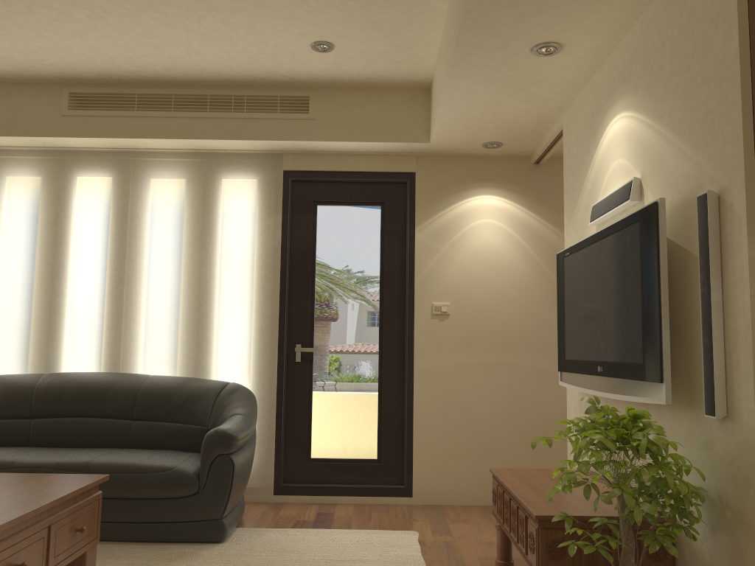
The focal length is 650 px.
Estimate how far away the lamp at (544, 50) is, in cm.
322.9
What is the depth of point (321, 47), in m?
4.08
